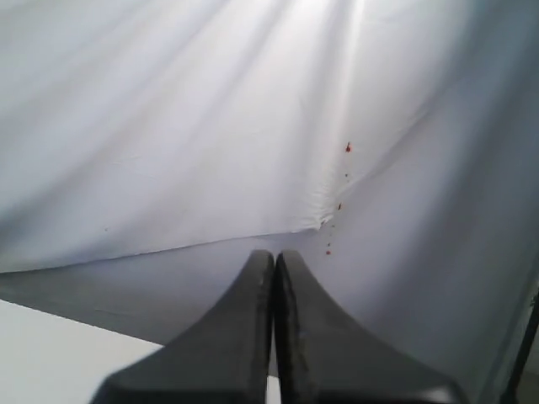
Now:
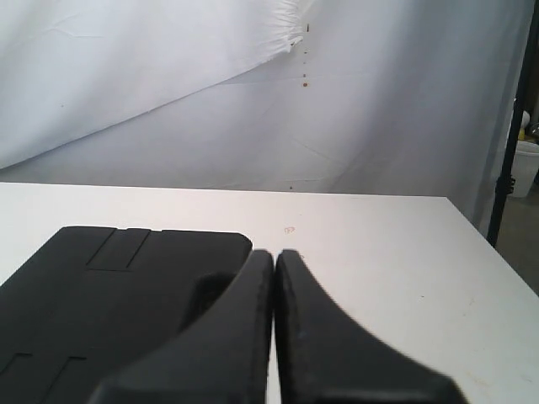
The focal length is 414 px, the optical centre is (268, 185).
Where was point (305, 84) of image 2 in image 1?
[328, 252]
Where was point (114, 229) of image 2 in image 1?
out of view
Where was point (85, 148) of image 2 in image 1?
[114, 268]
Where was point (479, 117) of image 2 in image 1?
[493, 321]
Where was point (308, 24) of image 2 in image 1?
[340, 203]
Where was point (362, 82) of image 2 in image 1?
[382, 264]
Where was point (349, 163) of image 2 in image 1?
hidden
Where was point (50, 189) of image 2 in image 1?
[72, 328]
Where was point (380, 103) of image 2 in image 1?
[397, 286]
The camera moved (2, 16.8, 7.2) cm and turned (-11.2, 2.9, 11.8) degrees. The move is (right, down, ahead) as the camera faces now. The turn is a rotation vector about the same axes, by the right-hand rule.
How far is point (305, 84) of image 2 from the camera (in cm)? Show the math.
Match in image 1: (328, 252)
Lens distortion: small
With the camera's turn undone = (328, 252) rotated by (11.2, -2.9, -11.8) degrees = (310, 160)
Disparity in y = 160 − 84 = 76 px
Pixels from centre = 160 − 185 = -25 px
Depth = (focal length × move down − pixels from centre × move ahead) / disparity = (414 × 16.8 − (-25) × 7.2) / 76 = (6955.2 − (-180)) / 76 = 7135.2 / 76 = 93.9 cm
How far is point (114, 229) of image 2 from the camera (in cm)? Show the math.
Match in image 1: out of view, so can't triangulate
Depth ≈ 46.1 cm
